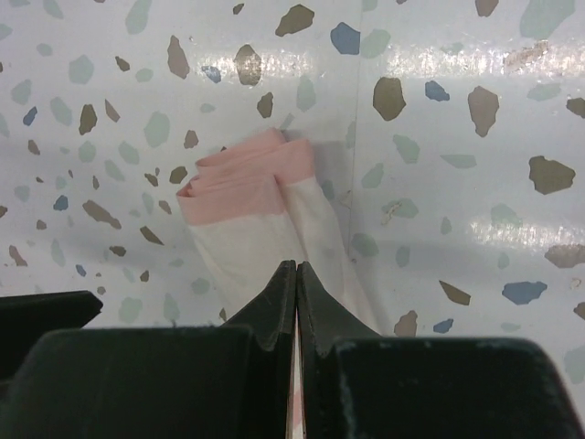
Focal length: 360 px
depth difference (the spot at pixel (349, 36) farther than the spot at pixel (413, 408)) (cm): 13
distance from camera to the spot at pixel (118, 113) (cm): 21
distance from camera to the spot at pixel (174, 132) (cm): 20
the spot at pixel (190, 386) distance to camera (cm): 3
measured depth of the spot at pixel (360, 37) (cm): 16
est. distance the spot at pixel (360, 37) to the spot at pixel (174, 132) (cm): 11
